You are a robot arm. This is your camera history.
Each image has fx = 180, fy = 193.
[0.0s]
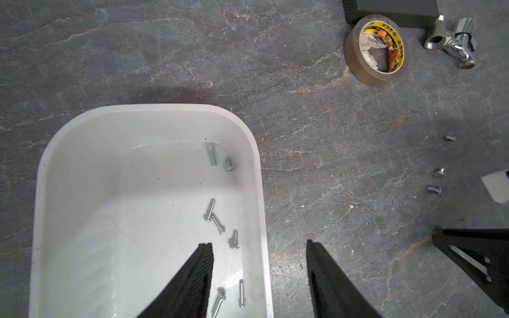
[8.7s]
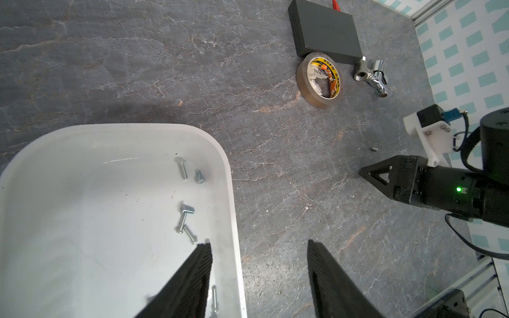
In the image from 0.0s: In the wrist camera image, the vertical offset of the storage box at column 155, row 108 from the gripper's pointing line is 0.054 m up.
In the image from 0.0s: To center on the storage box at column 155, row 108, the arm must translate left.
